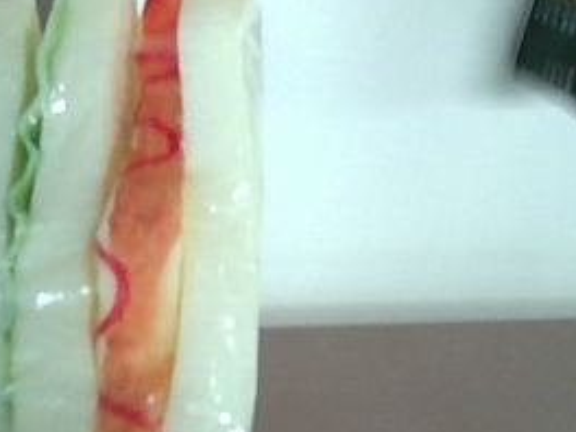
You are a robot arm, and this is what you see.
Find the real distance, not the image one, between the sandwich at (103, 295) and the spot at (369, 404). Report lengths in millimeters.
298 mm

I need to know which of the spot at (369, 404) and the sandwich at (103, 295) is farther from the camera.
the spot at (369, 404)

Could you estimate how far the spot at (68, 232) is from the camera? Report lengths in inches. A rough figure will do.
4 in

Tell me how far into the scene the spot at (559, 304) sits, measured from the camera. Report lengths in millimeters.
391 mm

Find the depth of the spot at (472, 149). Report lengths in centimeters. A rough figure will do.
35 cm

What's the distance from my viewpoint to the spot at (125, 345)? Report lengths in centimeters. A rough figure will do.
11 cm

